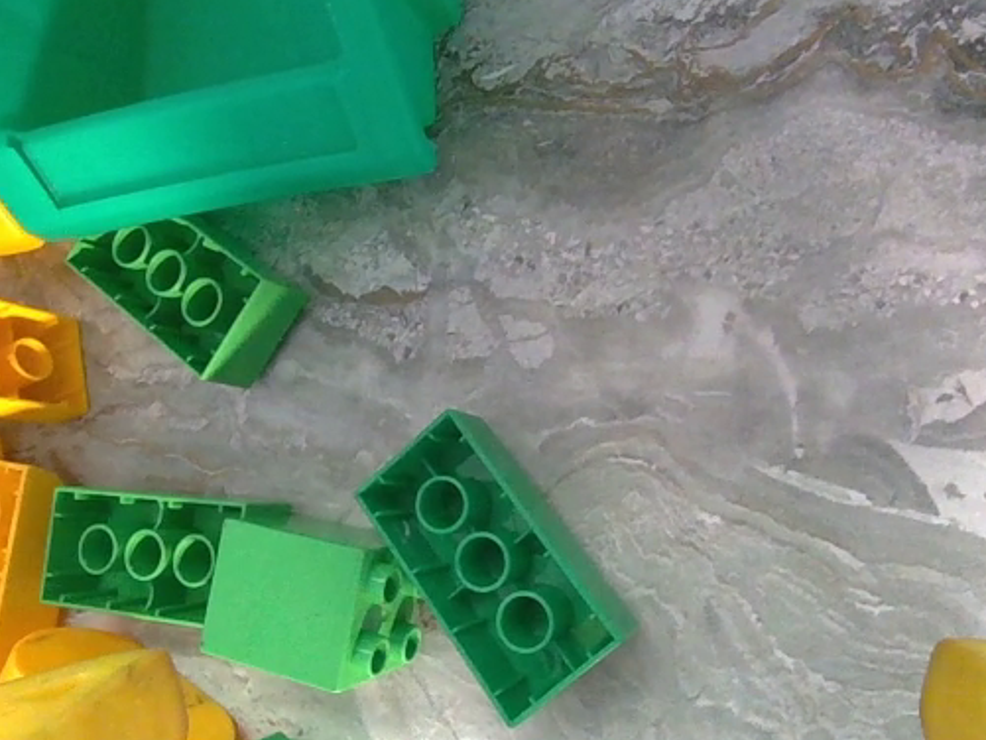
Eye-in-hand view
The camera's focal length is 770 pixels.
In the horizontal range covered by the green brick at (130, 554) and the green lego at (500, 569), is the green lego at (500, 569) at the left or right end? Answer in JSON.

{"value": "right"}

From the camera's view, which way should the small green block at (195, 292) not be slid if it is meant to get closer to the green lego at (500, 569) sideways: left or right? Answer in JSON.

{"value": "left"}

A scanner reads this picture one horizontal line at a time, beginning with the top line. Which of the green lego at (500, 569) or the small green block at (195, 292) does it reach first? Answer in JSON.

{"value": "the small green block"}

